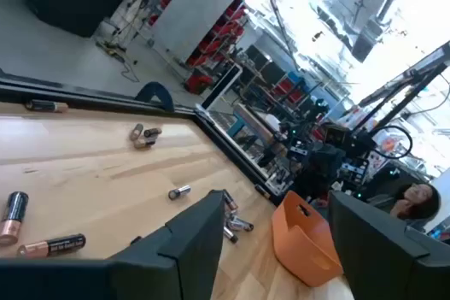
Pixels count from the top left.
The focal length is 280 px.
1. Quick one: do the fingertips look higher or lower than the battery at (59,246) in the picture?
In the picture, the fingertips appear higher than the battery at (59,246).
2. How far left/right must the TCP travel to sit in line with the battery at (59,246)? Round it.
Something like 18 centimeters to the left.
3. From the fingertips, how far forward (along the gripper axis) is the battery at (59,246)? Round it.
The battery at (59,246): 10 centimeters.
